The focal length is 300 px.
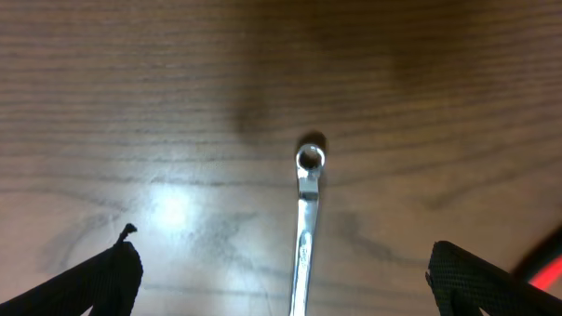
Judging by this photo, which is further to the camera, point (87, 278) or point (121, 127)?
point (121, 127)

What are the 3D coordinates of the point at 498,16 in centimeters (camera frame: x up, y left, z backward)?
(6.9, -10.6, -14.5)

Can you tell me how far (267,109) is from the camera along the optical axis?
0.155 metres

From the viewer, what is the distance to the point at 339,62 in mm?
149

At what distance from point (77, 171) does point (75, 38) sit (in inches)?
2.67

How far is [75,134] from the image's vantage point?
0.156 metres

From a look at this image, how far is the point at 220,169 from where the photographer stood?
0.163 m

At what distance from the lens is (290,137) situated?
0.521ft

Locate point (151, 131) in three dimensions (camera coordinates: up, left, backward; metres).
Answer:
(0.014, 0.067, -0.156)

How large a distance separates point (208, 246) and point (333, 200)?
0.077m

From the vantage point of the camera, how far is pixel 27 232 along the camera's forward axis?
170 millimetres

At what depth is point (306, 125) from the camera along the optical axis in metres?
0.157

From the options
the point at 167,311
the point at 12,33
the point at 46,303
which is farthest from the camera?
the point at 167,311

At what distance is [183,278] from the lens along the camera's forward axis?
18.1cm

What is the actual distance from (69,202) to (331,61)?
0.525 ft

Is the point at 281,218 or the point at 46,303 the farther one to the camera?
the point at 281,218

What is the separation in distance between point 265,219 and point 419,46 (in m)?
0.121

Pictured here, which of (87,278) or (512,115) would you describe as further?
(512,115)

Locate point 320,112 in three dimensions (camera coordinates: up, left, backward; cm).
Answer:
(2.3, -2.0, -15.6)

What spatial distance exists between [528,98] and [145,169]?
0.206 m

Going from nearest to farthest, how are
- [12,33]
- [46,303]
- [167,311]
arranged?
[46,303] < [12,33] < [167,311]

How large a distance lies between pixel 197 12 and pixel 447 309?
0.499 ft

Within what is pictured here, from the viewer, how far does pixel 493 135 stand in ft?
0.529
